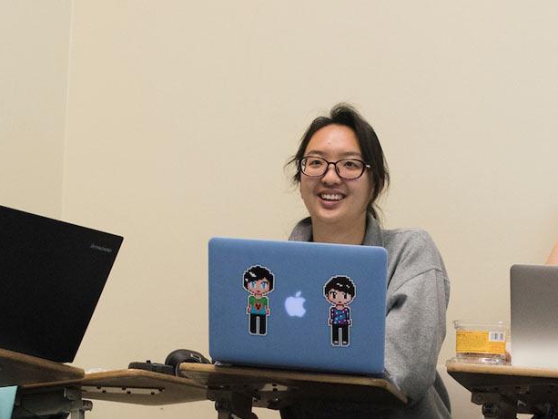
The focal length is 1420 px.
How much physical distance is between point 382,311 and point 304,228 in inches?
38.4

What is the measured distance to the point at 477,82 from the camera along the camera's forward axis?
4292mm

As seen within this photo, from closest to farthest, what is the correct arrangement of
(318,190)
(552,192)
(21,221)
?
(21,221) → (318,190) → (552,192)

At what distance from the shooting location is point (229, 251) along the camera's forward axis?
2.72 m

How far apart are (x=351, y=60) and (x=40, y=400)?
1671 millimetres

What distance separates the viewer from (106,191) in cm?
469

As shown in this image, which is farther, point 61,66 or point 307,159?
point 61,66

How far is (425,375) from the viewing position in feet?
9.86

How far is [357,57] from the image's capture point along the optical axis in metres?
4.44

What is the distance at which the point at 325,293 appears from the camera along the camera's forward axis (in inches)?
105

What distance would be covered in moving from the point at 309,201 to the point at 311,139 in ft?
0.67

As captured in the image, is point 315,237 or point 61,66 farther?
point 61,66

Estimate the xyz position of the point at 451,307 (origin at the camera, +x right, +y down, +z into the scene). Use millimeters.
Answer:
(516, 293, 4240)

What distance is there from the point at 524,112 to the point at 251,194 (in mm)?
904

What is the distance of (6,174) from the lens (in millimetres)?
4396

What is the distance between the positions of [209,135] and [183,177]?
16 centimetres

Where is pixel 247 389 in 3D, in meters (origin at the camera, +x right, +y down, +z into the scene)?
(-0.06, 0.37, 2.91)

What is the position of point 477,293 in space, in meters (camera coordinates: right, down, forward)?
(0.59, 0.25, 4.21)

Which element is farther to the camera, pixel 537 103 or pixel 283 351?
pixel 537 103

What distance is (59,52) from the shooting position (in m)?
4.72

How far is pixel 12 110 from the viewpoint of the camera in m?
4.45

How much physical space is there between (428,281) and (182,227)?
155 centimetres

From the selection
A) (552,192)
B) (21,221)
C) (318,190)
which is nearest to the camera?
(21,221)
